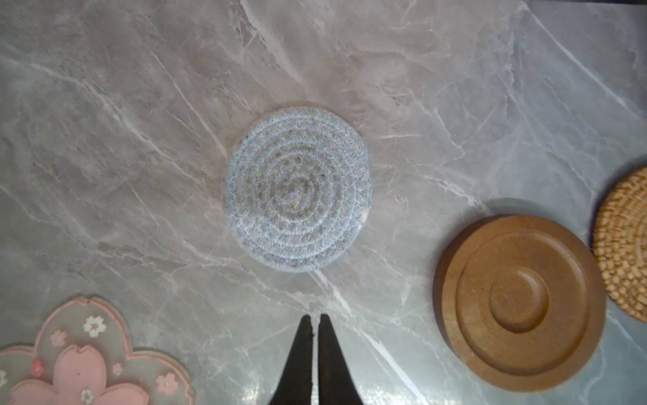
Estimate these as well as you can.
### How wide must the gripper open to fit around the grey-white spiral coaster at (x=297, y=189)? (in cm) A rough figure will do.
It's about 11 cm across.

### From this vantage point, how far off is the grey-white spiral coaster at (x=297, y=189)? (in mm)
Around 162 mm.

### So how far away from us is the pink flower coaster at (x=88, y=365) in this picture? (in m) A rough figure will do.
0.16 m.

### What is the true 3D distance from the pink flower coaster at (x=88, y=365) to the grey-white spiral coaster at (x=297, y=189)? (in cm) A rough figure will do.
~19 cm

